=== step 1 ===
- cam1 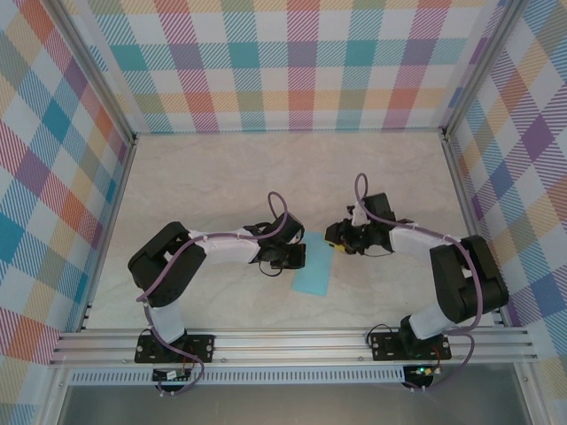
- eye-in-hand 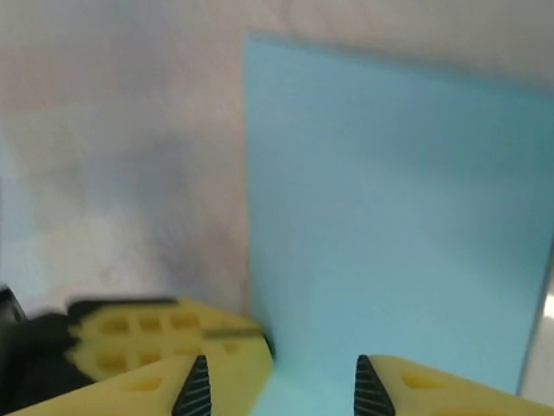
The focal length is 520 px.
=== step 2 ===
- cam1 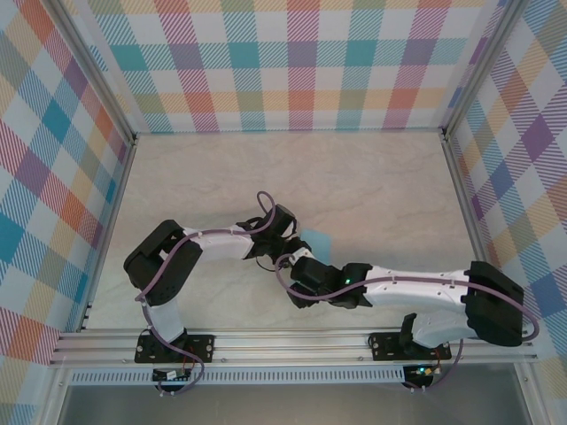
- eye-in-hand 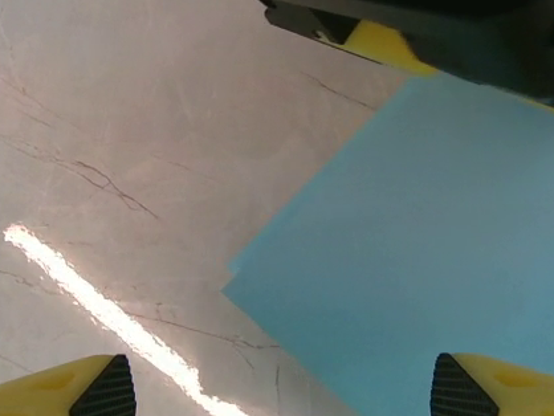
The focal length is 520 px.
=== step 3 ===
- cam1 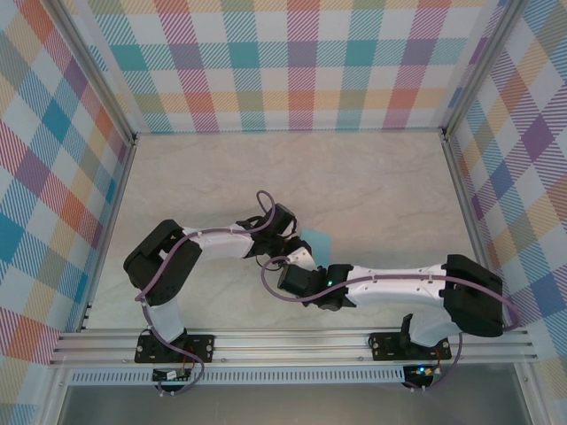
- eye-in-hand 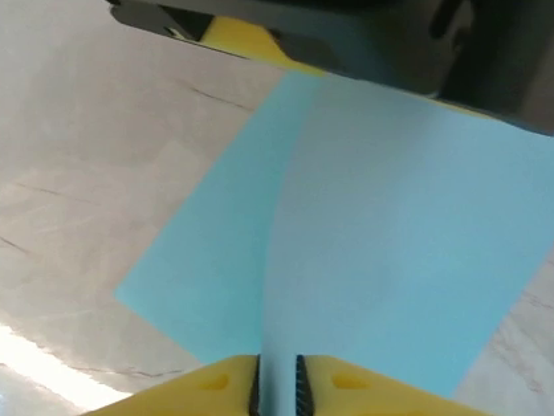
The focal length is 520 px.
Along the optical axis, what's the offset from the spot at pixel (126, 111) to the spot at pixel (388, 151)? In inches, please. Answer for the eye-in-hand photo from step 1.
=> -4.0 inches
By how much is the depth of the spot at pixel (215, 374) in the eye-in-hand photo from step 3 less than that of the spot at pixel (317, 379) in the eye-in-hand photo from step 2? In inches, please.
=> 2.8 inches
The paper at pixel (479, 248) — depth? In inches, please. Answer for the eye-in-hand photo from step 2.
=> 5.9 inches
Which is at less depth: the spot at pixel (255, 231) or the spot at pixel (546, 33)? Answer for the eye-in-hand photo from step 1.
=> the spot at pixel (546, 33)
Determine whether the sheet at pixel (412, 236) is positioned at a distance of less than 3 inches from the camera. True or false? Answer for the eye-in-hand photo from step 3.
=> false
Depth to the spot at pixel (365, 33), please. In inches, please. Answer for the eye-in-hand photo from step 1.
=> 4.6 inches
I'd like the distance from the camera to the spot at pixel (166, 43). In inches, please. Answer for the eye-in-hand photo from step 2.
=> 6.3 inches
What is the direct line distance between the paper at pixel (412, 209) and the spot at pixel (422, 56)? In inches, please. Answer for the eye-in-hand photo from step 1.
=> 1.4 inches
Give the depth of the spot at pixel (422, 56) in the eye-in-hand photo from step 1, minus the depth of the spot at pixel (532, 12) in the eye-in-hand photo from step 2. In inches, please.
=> 2.4 inches
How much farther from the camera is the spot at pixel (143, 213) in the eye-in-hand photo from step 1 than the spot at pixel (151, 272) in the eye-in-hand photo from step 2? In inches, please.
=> 3.3 inches
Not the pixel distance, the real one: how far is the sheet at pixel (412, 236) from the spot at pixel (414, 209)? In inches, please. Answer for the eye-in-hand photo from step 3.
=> 0.3 inches
